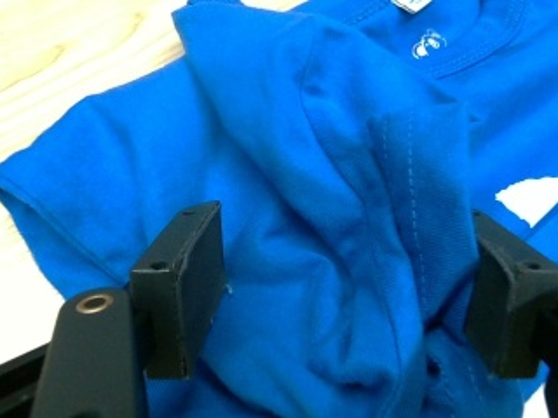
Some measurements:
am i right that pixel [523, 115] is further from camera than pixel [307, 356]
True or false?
true

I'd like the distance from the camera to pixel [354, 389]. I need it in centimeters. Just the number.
7.9

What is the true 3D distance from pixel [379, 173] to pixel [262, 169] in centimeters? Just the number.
2.9

